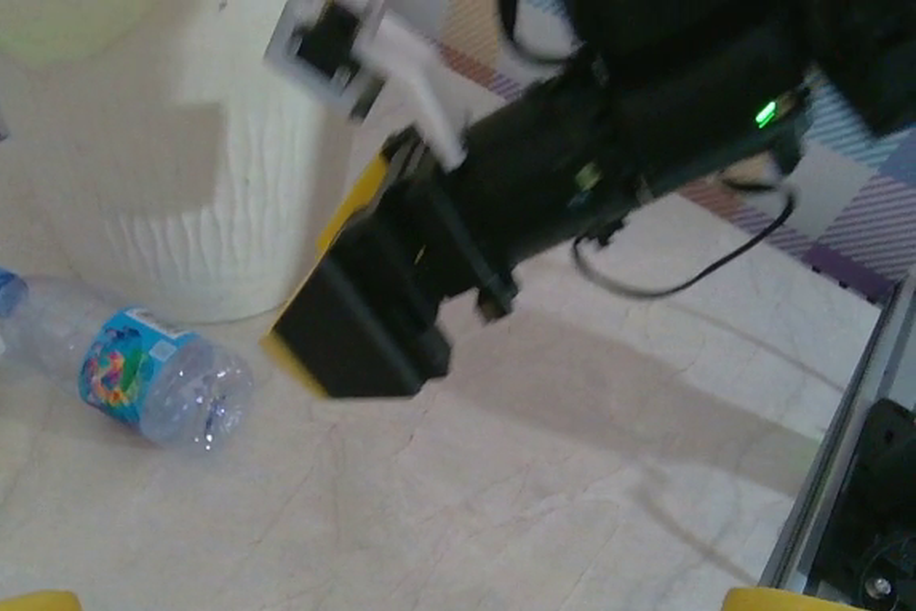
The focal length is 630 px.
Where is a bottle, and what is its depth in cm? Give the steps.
Position in the image: (157, 376)
Edge pixels: (80, 397), (131, 306)
Span in pixels = √((131 - 80)² + (397 - 306)²) = 104 px
Real span ≈ 6.2 cm
Distance = focal length · real span / span in pixels = 630 · 6.2 / 104 = 37.6 cm
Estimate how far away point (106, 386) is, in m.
0.365
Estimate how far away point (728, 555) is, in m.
0.418
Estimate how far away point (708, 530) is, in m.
0.428
